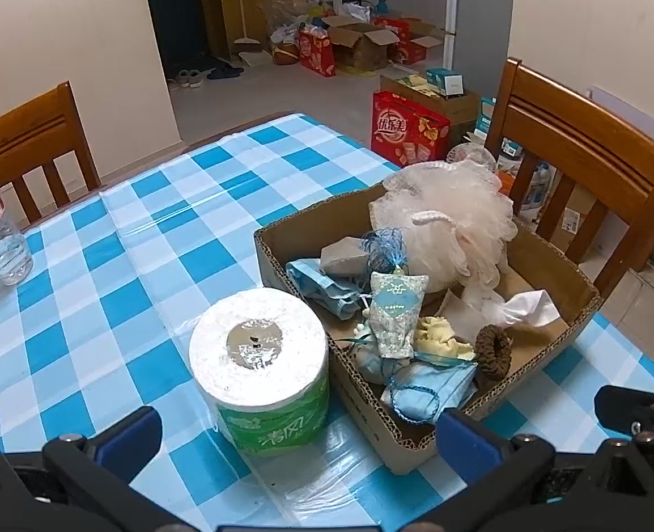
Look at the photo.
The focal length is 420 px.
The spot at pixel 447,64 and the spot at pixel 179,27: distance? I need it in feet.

8.6

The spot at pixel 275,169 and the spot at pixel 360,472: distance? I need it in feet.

1.5

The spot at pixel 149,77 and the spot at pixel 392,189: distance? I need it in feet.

6.4

